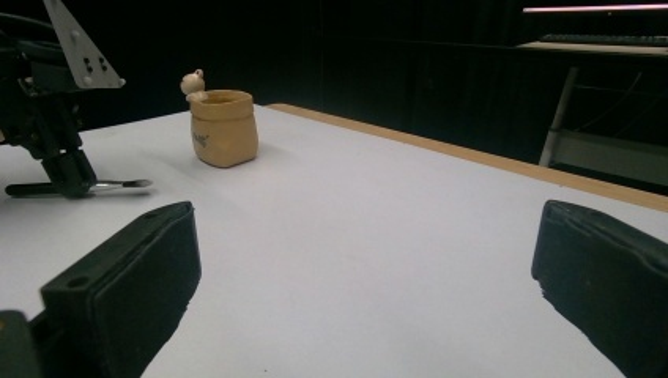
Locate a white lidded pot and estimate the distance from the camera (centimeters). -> Not found
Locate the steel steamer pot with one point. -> Can't see any steel steamer pot
Where in the image can you see a pot? -> 224,131
